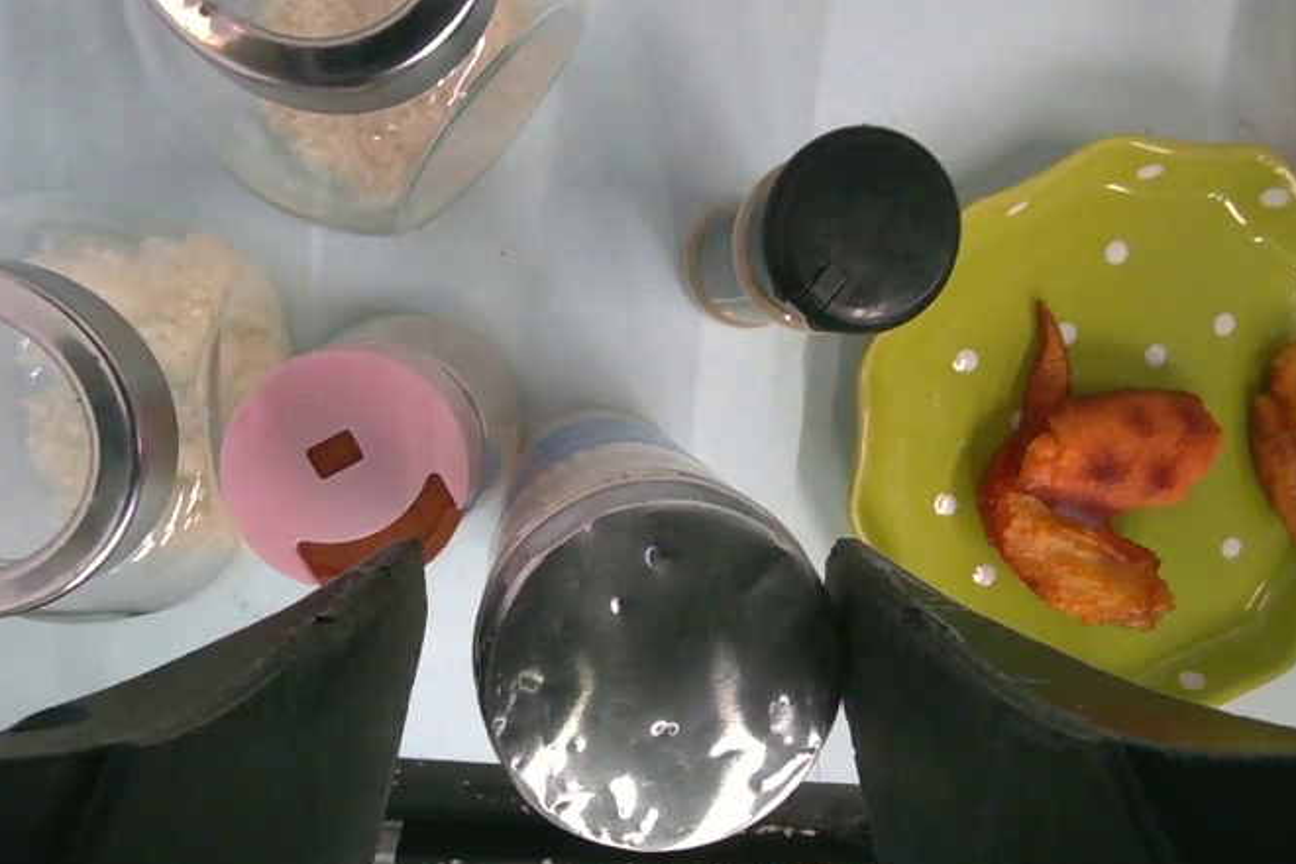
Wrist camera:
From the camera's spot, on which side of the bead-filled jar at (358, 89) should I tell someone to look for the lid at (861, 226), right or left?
right
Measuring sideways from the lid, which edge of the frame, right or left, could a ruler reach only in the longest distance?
left
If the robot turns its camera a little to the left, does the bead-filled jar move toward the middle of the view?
yes
